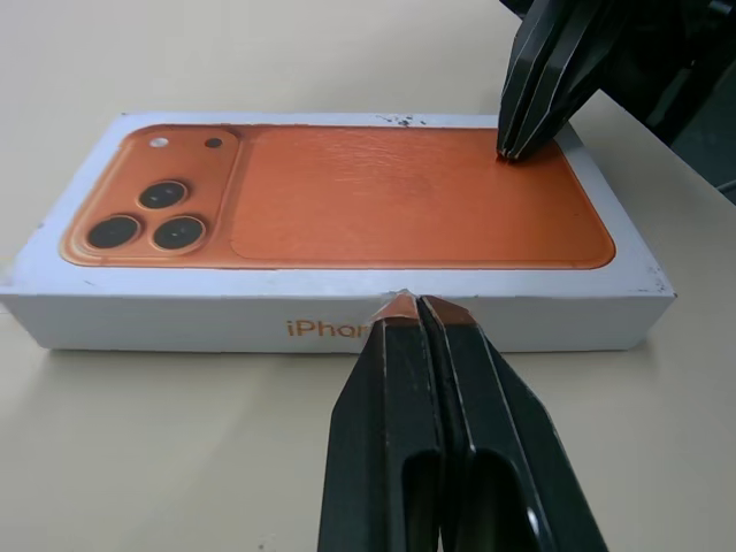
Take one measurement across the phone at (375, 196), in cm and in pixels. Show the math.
Physical size ~ 15.4 cm
Edge pixels: (90, 196), (585, 196)
Size in the image = 585 - 90 = 495 px
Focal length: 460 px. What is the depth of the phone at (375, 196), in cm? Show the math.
Distance from the camera = focal length * physical size / size in the image = 460 * 15.4 / 495 = 14.3 cm
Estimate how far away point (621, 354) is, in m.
0.137
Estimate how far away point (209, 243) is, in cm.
12.3
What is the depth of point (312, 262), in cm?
11.8
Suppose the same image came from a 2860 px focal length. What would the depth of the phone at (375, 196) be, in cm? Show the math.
Distance from the camera = focal length * physical size / size in the image = 2860 * 15.4 / 495 = 89.0 cm
